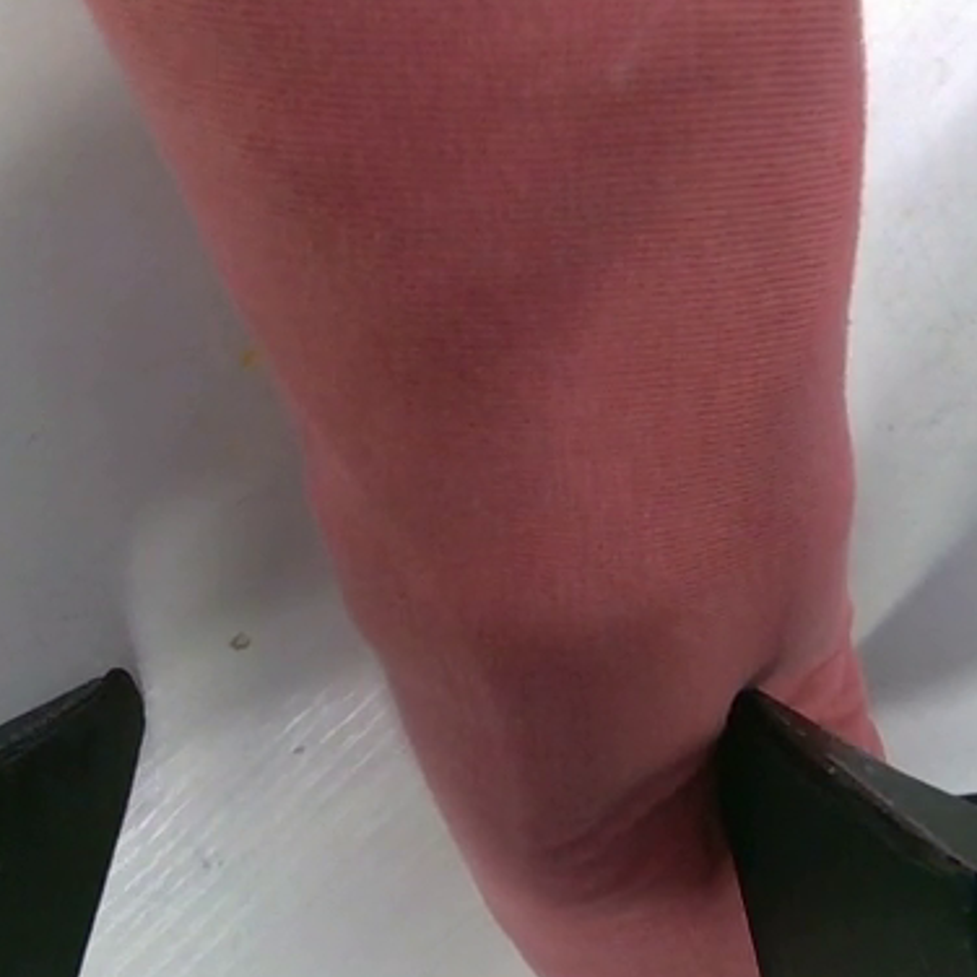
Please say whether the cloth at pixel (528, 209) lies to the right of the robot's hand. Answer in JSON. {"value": true}
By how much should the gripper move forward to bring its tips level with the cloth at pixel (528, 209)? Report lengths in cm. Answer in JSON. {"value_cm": 1.7}
